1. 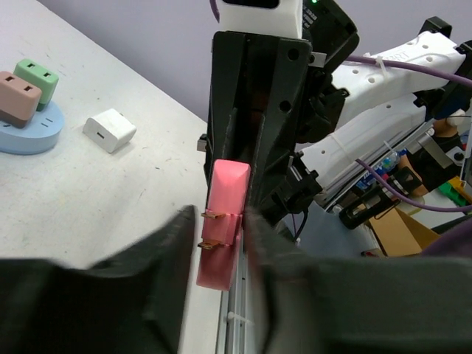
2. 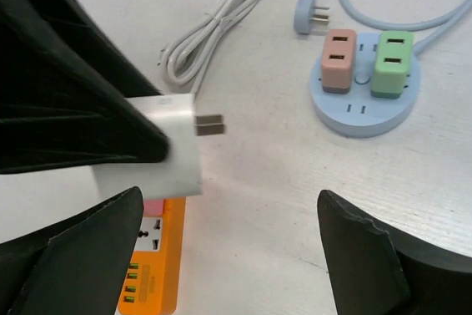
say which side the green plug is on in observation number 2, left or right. Right
